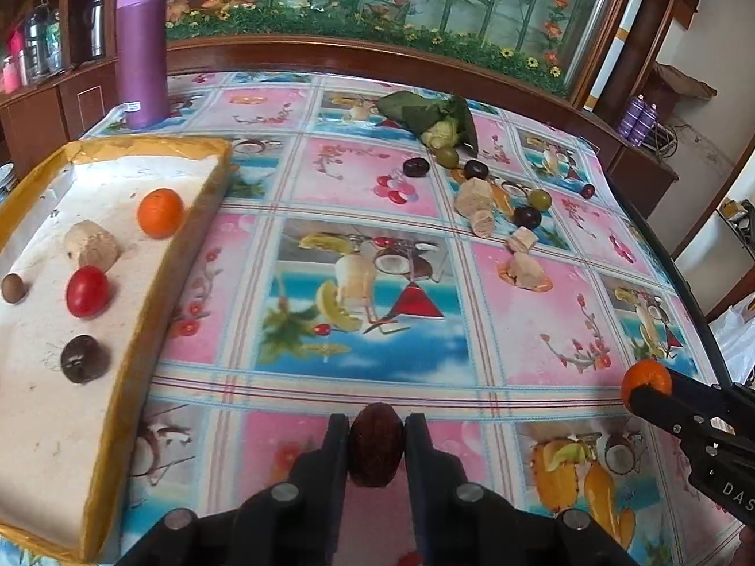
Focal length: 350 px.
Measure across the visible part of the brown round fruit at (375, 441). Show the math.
True size ≈ 2.9 cm
Endpoints: (375, 403), (375, 487)
Size in pixels = 487 − 403 = 84 px
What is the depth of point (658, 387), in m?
0.16
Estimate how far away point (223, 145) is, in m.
0.23
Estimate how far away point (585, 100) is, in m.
0.98
